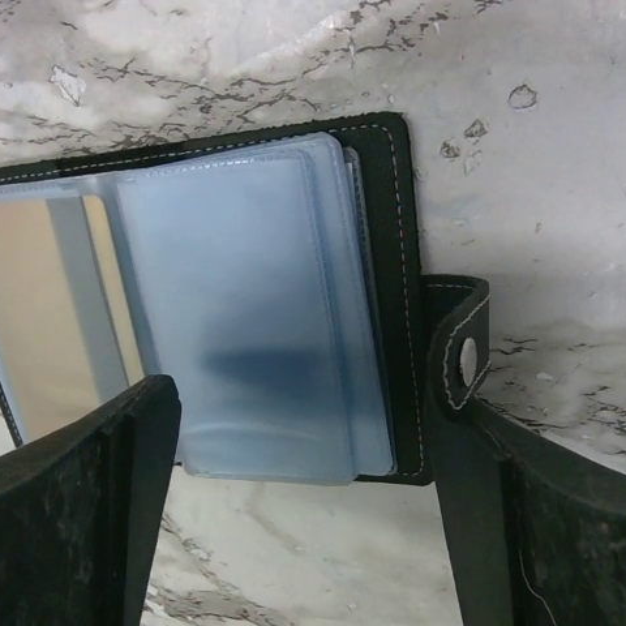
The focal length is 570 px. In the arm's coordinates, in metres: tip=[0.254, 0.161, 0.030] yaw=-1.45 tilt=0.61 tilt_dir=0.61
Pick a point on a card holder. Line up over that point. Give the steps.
Card holder: at (260, 303)
Spot straight below the gripper: (308, 376)
Error right in the picture ≈ -0.014 m
Error up in the picture ≈ 0.020 m
Picture right, in the arm's axes = (cos(yaw), sin(yaw)) = (cos(-1.45), sin(-1.45)) = (0.121, -0.993)
Picture up, in the arm's axes = (-sin(yaw), cos(yaw)) = (0.993, 0.121)
Move = error right · picture right + error up · picture up = -0.014 · (0.121, -0.993) + 0.020 · (0.993, 0.121) = (0.018, 0.016) m
Target = tip + move = (0.254, 0.161) + (0.018, 0.016) = (0.272, 0.177) m
Length of the move = √(0.018² + 0.016²) = 0.024 m
Lined up before moving (within 0.02 m)? 0.024 ≥ 0.02, so no
